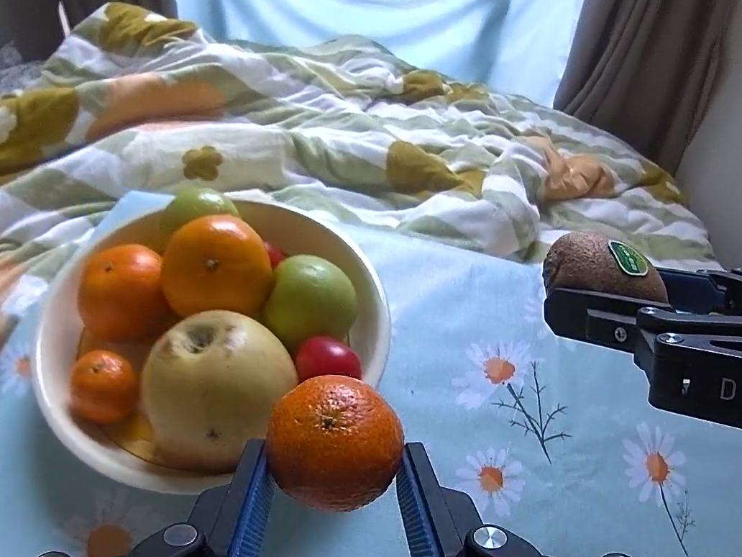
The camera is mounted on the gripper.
<question>After exchanging the positions of the mandarin at pixel (333, 444) and the red tomato at pixel (328, 357), would the camera see the red tomato at pixel (328, 357) as the nearer of the two?</question>
<answer>yes</answer>
<question>To drag a cursor across this photo from the mandarin at pixel (333, 444) to the brown kiwi at pixel (591, 268), which way would you move the mouse, left or right?</question>
<answer>right</answer>
<question>Turn the image a quarter turn anticlockwise: which of the brown kiwi at pixel (591, 268) or the mandarin at pixel (333, 444) is then nearer the left-hand edge?</question>
<answer>the brown kiwi</answer>
<question>Imagine looking back at the camera from the far side of the scene. Would the mandarin at pixel (333, 444) be on your left or right compared to the brown kiwi at pixel (591, 268)?</question>
<answer>right</answer>
